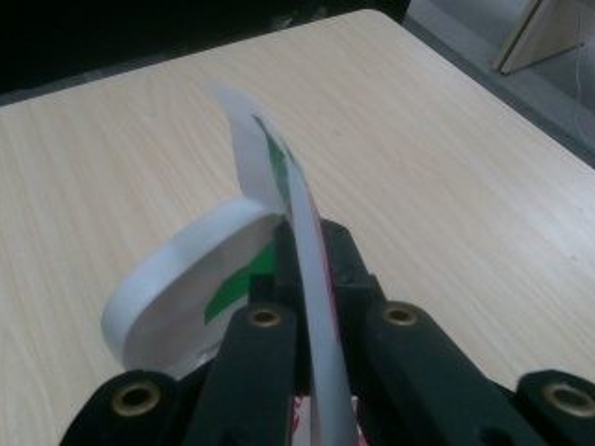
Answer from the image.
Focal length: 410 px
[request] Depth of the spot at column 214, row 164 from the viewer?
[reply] From where the picture was taken, the spot at column 214, row 164 is about 366 mm away.
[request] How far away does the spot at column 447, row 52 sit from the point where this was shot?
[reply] From the lens, the spot at column 447, row 52 is about 1642 mm away.
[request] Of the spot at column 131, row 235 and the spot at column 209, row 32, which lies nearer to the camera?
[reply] Looking at the spot at column 131, row 235 and the spot at column 209, row 32, the camera sits closer to the spot at column 131, row 235.
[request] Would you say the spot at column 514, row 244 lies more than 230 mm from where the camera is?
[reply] yes
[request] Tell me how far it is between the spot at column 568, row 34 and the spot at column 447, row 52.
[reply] The distance from the spot at column 568, row 34 to the spot at column 447, row 52 is 449 mm.
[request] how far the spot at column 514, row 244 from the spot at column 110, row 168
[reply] The 3D distance between the spot at column 514, row 244 and the spot at column 110, row 168 comes to 356 mm.
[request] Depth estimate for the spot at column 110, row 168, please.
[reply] The camera sees the spot at column 110, row 168 at a depth of 348 mm.
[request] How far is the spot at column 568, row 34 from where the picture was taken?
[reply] The range from the camera to the spot at column 568, row 34 is 1622 mm.
